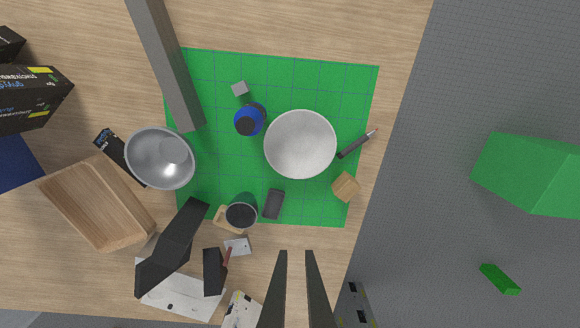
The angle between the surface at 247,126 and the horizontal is 0 degrees.
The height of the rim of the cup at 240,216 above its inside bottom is 0.065 m.
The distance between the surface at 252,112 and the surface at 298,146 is 0.145 m.
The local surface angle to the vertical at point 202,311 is 90 degrees.
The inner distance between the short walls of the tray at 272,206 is 0.075 m.
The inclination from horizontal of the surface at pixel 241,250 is 0 degrees.
